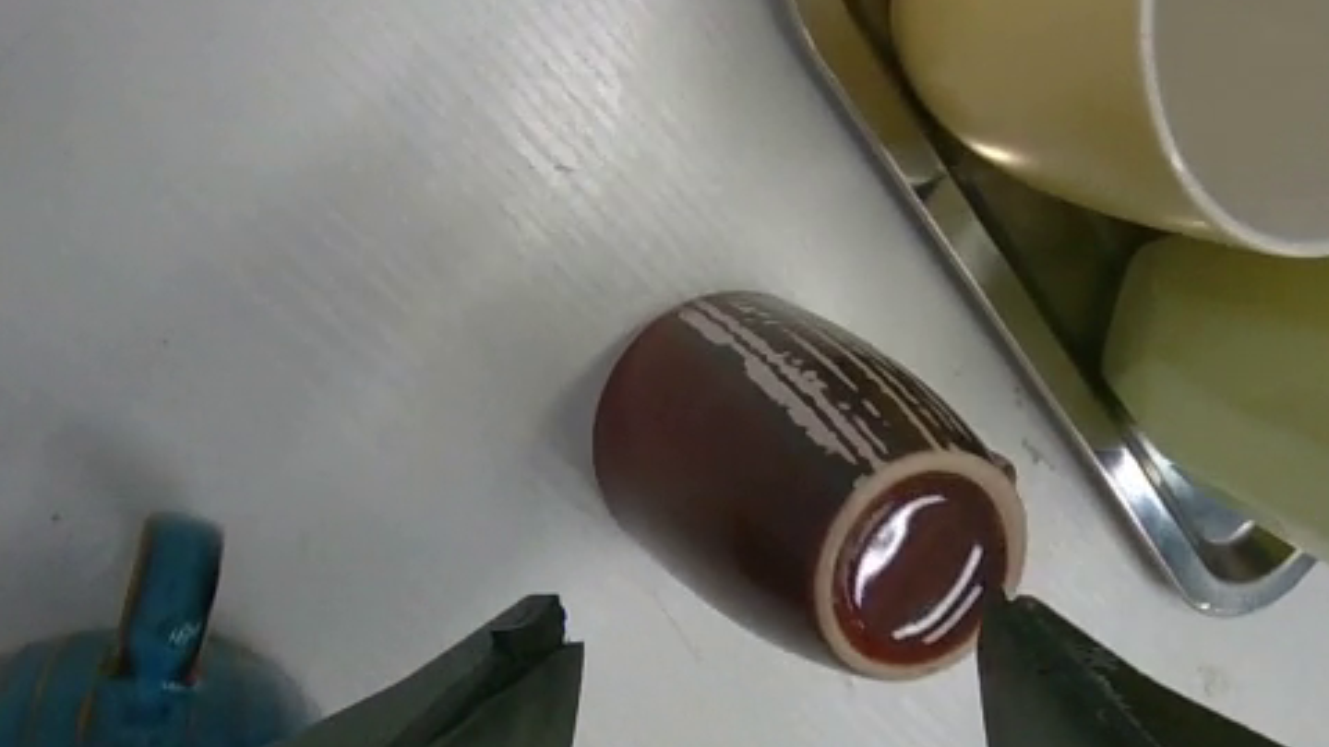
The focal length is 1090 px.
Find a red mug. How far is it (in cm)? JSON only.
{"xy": [787, 468], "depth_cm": 18.1}
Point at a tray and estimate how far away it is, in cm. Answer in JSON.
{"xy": [1039, 261], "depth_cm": 26.9}
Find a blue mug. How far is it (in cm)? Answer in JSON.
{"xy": [73, 726], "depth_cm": 17.1}
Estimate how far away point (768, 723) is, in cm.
28.2
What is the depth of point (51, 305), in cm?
18.9
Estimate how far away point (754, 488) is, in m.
0.18
